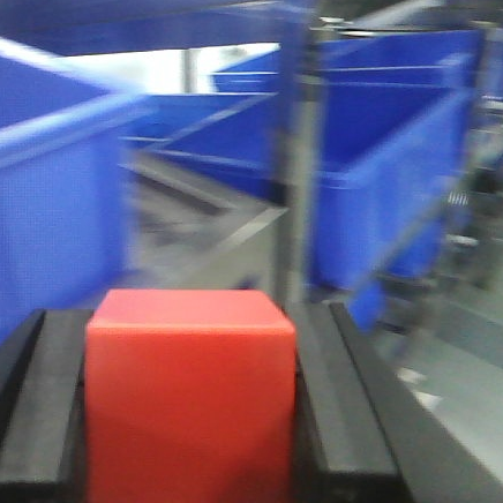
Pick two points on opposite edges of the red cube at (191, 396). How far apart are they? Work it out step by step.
Real size ≈ 3.5 cm
Edge pixels: (84, 396), (294, 396)
Apparent size = 294 - 84 = 210 px
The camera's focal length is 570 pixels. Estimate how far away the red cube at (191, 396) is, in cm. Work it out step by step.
Distance = focal length * real size / apparent size = 570 * 3.5 / 210 = 9.5 cm
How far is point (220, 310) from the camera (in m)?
0.10
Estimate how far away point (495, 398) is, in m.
1.61
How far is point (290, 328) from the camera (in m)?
0.10
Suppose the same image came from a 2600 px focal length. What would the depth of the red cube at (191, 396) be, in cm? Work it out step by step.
Distance = focal length * real size / apparent size = 2600 * 3.5 / 210 = 43.3 cm
